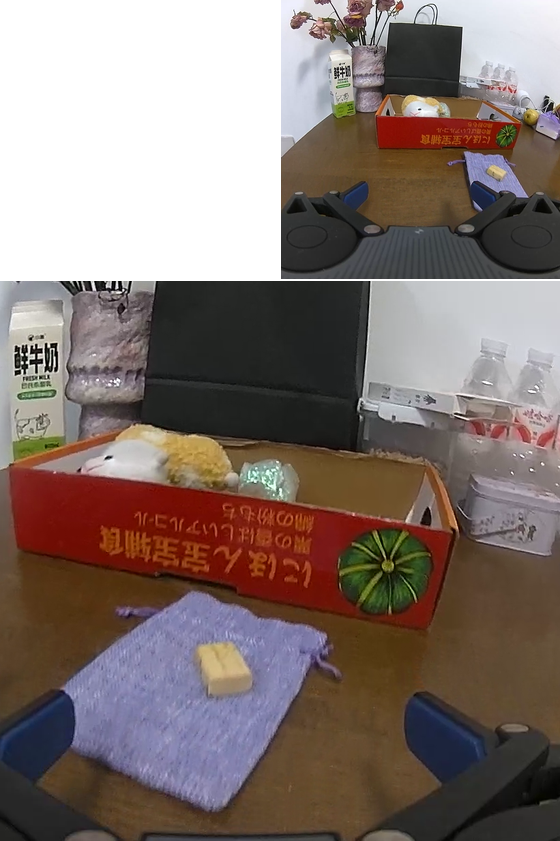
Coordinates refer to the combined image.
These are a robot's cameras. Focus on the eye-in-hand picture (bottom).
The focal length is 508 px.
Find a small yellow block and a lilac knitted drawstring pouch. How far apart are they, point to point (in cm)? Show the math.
Small yellow block: at (223, 669), depth ≈ 24.2 cm
Lilac knitted drawstring pouch: at (171, 710), depth ≈ 22.4 cm
Gap in the image plane ≈ 2.8 cm
Depth gap = 24.2 - 22.4 = 1.8 cm
Total distance = √(gap in the image plane² + depth gap²) = √(2.8² + 1.8²) = 3.3 cm
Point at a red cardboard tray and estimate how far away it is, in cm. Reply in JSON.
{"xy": [240, 554], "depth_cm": 32.9}
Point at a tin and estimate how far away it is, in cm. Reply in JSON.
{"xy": [510, 520], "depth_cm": 47.6}
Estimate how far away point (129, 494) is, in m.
0.333
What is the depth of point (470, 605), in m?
0.356
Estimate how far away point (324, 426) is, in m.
0.528
